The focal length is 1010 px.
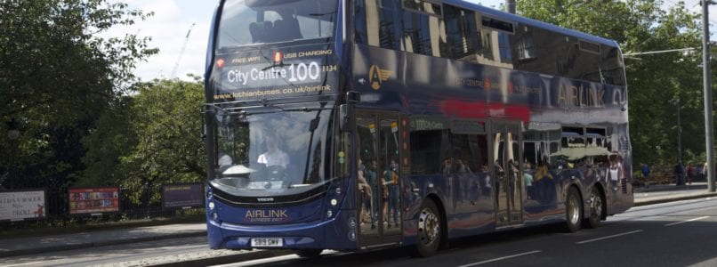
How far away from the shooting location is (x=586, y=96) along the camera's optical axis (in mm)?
22031

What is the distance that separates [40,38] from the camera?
28.2 meters

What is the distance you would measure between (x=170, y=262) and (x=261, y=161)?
220 cm

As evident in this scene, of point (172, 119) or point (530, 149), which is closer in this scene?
point (530, 149)

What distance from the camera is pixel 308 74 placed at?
13859 mm

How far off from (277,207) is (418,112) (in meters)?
3.10

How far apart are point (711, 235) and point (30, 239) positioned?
1675 centimetres

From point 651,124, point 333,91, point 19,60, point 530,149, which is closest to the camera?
point 333,91

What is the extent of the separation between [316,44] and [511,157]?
5.91 metres

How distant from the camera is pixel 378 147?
1450 centimetres

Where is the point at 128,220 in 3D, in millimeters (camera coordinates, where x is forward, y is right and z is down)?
(31172, -7072, 2667)

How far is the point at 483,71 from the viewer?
17812 millimetres

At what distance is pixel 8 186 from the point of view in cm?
2981

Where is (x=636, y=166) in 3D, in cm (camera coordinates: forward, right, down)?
(6975, 1913, 230)

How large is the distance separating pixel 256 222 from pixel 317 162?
1.20 metres

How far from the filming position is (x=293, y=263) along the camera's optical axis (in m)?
15.5

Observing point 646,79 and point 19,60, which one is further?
point 646,79

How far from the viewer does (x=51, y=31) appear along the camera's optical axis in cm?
2875

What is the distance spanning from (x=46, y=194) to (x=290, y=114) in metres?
16.7

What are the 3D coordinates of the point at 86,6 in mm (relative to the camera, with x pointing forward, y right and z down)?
(30625, -8211, -3830)

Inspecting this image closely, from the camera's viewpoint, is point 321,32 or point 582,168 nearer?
point 321,32

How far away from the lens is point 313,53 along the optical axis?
13.8 m

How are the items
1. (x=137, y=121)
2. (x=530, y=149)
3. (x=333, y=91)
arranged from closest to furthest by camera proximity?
(x=333, y=91) < (x=530, y=149) < (x=137, y=121)
